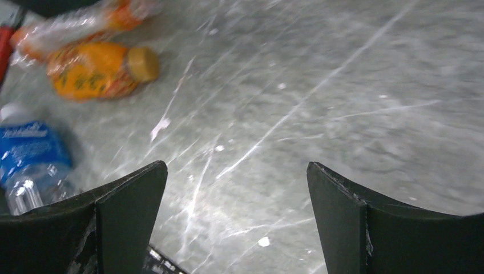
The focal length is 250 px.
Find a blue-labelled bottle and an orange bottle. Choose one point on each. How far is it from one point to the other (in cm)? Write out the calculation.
Blue-labelled bottle: pixel (36, 165), depth ≈ 28.1 cm
Orange bottle: pixel (98, 71), depth ≈ 27.7 cm
Difference in the image plane ≈ 13.0 cm
Depth difference = 28.1 − 27.7 = 0.4 cm
Distance = √(difference in the image plane² + depth difference²) = √(13.0² + 0.4²) = 13.0 cm
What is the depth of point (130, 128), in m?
0.311
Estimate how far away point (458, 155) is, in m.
0.211
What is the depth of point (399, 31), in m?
0.239
